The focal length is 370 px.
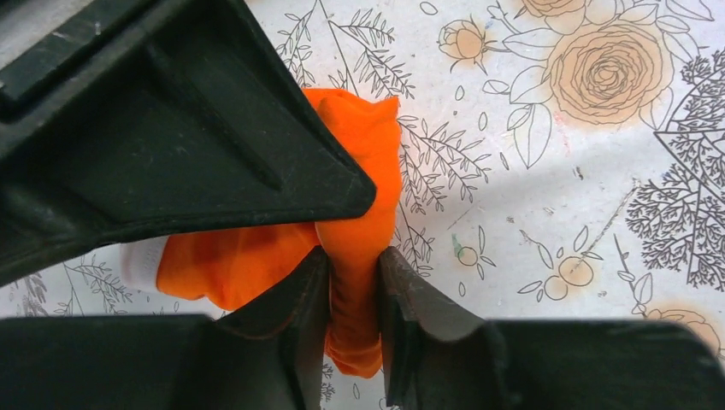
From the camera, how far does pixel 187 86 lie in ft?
0.278

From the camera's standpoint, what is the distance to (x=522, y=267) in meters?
0.151

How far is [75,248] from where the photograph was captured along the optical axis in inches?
2.88

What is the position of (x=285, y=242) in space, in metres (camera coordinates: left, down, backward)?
(0.034, 0.014, -0.158)

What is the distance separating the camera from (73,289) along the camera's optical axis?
22.5 centimetres

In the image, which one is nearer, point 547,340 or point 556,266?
point 547,340

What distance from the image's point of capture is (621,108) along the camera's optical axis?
5.48 inches

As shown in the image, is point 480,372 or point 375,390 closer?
point 480,372

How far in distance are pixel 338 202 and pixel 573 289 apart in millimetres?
102

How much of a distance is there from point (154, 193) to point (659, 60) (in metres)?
0.175

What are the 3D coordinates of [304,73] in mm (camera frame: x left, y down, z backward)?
(28, -65, -175)

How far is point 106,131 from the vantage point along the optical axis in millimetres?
82

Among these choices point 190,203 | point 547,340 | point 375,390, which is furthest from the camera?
point 375,390

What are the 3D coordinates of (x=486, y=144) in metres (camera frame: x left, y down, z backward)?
(-0.051, -0.027, -0.153)

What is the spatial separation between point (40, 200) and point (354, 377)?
14.4 cm

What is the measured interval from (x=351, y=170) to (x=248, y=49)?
0.046m

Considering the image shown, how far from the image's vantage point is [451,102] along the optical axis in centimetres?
15.7

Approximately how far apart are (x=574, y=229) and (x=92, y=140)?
0.523 feet

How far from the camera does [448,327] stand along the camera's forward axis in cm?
6.8

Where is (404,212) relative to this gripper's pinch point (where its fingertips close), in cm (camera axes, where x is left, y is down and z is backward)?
(-2.0, -1.7, -1.5)

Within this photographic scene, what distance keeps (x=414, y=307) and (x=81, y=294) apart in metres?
0.234

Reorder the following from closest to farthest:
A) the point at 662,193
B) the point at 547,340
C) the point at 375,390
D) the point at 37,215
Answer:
the point at 547,340 < the point at 37,215 < the point at 662,193 < the point at 375,390

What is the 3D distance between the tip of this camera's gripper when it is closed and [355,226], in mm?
28

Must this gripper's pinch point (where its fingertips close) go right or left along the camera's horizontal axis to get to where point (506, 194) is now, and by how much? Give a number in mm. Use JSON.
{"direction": "right", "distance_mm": 61}

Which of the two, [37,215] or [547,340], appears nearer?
[547,340]

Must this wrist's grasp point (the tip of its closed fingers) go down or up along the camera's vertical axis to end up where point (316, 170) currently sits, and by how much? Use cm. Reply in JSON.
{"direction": "up", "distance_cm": 3.1}

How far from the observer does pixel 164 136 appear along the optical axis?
0.088m
